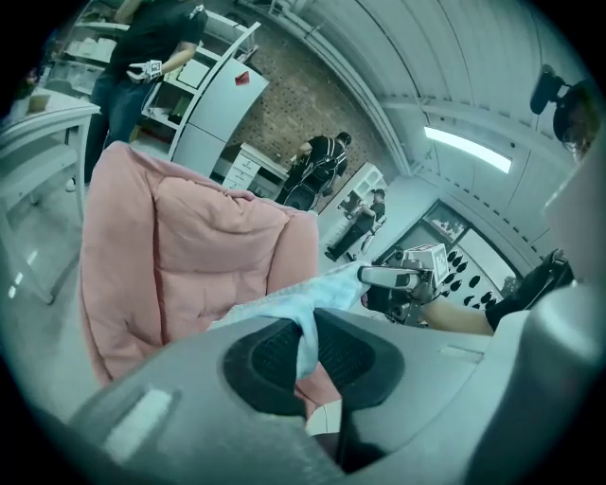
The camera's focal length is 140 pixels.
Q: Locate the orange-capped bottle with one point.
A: I don't see the orange-capped bottle anywhere in the frame.
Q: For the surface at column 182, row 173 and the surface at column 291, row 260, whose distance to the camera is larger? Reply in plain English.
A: It would be the surface at column 291, row 260.
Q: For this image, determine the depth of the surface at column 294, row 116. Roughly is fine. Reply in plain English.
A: Somewhere near 75 in.
